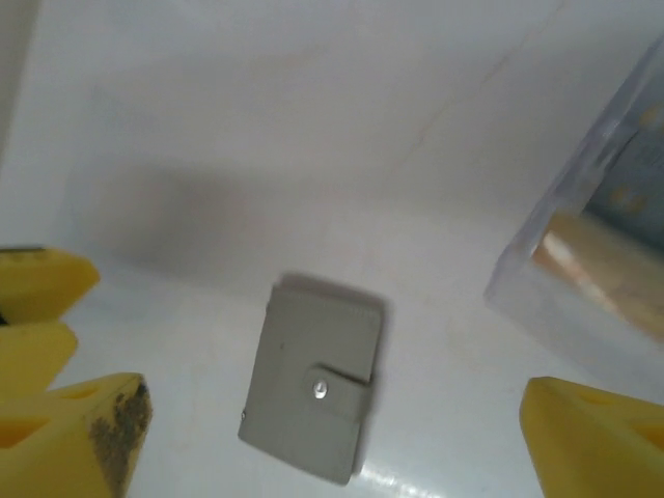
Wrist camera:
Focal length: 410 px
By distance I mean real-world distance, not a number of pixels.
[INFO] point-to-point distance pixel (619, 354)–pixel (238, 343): 0.231 metres.
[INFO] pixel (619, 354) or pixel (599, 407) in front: Pixel (599, 407).
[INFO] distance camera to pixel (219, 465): 0.290 metres.
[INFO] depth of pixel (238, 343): 0.298 metres.
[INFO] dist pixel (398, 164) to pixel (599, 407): 0.200 metres.
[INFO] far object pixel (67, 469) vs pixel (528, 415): Pixel (528, 415).
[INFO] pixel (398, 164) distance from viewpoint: 0.257 metres.
